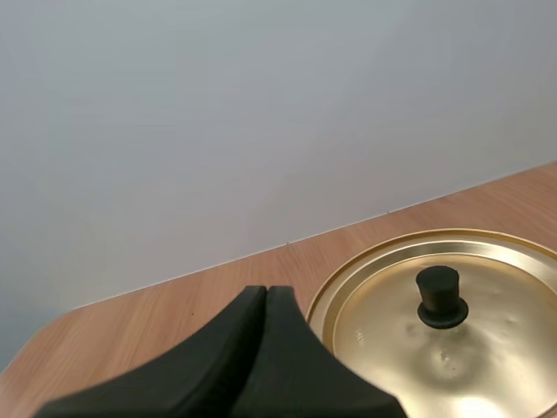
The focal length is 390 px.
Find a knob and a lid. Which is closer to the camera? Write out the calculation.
Knob: pixel (441, 310), depth ≈ 20.1 cm
Lid: pixel (513, 361), depth ≈ 17.8 cm
Compare the depths: 17.8 < 20.1
Closer to the camera: lid
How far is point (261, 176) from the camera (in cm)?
48.0
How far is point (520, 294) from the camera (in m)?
0.222
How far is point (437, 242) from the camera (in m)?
0.283
